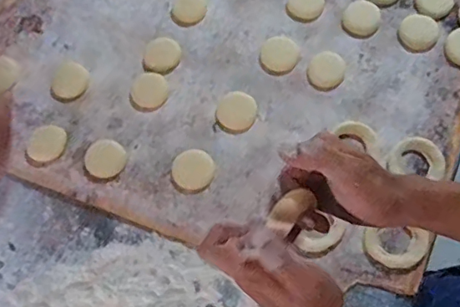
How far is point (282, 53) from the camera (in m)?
0.60
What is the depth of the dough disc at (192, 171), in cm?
55.7
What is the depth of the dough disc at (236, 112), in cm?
58.2
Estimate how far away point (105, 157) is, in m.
0.56
